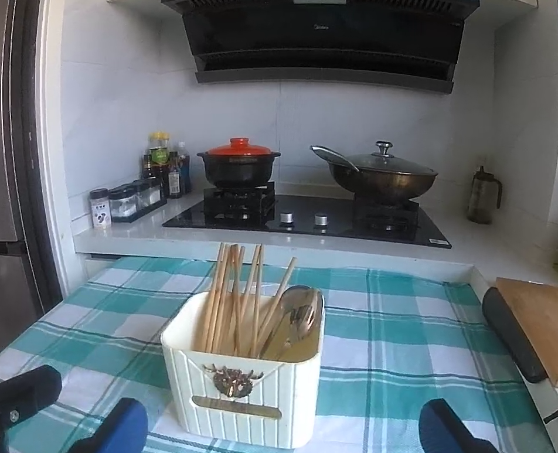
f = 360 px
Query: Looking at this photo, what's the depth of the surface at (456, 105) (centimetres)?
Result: roughly 114.5 cm
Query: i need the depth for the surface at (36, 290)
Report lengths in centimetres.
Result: roughly 90.5 cm
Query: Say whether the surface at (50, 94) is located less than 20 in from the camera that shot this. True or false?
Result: false
